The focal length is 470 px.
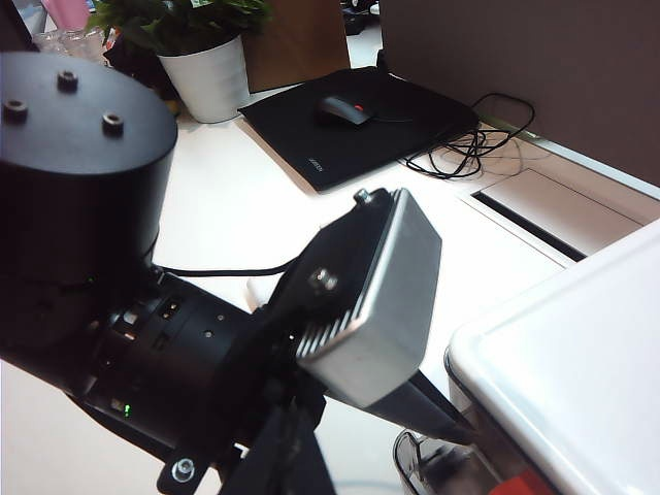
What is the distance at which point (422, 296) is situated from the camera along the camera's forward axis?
12.5 cm

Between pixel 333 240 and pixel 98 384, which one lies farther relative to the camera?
pixel 98 384

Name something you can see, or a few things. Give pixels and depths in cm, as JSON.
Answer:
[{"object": "blurred dark bar", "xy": [299, 454], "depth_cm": 8.3}]

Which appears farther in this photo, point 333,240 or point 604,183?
point 604,183

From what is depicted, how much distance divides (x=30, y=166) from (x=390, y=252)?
3.64 inches

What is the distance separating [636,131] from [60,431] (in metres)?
0.632

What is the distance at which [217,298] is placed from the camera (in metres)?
0.194

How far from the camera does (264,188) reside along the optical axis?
2.253 feet

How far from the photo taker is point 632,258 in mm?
244

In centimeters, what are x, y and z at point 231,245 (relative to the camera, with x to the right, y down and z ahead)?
(-13.1, 0.0, 59.0)

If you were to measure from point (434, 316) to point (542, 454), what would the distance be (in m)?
0.268

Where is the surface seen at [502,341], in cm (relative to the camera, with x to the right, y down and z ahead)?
(7.7, 4.4, 21.8)

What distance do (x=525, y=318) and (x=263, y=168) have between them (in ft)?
1.866

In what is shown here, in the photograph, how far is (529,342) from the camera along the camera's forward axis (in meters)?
0.216

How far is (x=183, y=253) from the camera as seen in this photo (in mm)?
594

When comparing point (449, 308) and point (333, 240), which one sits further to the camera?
point (449, 308)

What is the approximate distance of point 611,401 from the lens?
0.190 meters

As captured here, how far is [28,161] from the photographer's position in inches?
4.62
